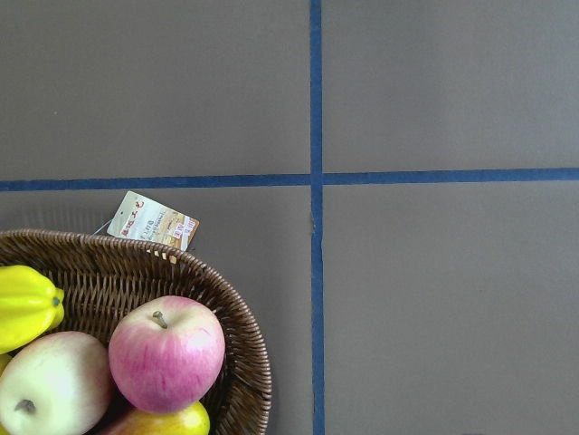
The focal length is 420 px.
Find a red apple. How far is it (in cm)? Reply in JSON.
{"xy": [167, 344], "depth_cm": 28.4}
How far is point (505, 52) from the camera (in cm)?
34.8
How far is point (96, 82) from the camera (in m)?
0.381
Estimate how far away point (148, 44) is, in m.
0.376
